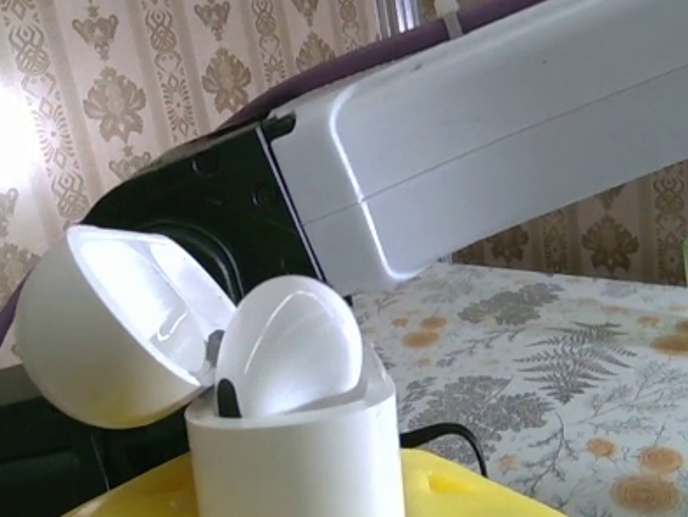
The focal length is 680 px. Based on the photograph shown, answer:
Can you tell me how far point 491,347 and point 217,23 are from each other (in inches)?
17.66

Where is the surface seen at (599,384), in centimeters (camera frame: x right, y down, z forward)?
(21.3, 10.5, 58.3)

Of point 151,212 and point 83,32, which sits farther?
point 83,32

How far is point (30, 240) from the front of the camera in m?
0.607

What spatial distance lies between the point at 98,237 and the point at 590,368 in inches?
23.54

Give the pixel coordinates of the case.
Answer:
(294, 474)

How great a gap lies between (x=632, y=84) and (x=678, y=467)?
36.9 centimetres

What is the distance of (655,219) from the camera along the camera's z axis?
0.791 meters

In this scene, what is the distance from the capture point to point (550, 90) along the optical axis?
0.182 metres

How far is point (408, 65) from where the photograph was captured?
0.186 meters

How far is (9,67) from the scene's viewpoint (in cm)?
58.2

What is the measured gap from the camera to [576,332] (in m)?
0.682

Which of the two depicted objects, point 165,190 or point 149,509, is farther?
point 165,190

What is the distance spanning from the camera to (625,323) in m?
0.682

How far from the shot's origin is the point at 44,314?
0.063 metres

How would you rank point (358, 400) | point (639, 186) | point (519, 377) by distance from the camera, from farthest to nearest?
point (639, 186), point (519, 377), point (358, 400)

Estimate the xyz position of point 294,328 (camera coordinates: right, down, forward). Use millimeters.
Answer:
(-5, 7, 67)

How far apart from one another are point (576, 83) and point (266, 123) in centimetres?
8.3
